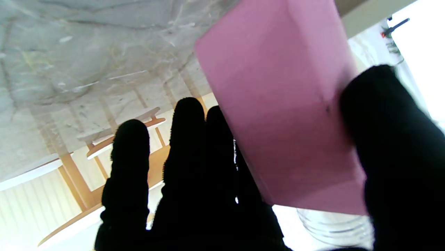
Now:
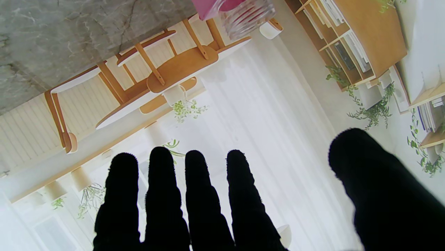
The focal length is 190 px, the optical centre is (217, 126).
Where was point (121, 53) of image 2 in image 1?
[94, 142]
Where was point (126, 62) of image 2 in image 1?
[99, 154]
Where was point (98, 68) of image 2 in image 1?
[60, 160]
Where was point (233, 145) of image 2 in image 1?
out of view
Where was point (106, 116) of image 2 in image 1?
[58, 229]
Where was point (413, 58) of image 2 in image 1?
hidden
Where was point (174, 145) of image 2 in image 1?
out of view
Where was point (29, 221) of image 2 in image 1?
out of view
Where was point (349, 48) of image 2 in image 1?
hidden
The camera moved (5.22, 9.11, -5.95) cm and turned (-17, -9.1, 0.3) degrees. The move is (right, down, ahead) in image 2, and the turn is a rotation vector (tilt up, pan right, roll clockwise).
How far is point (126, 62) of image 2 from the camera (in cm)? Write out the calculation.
Same point in image 1: (99, 154)
Lens distortion: small
With the camera's turn undone = (99, 154) rotated by (17, 9.1, -0.3) degrees = (137, 98)
Parallax in y = 98 − 62 = 36 px
Pixels from centre = 98 − 126 = -28 px
Depth = (focal length × move down − pixels from centre × move ahead) / parallax = (190 × 9.11 − (-28) × (-5.95)) / 36 = (1730.9 − 166.6) / 36 = 1564.3 / 36 = 43.5 cm
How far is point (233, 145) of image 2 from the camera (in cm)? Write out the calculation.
Same point in image 1: out of view, so can't triangulate
Depth ≈ 43.7 cm
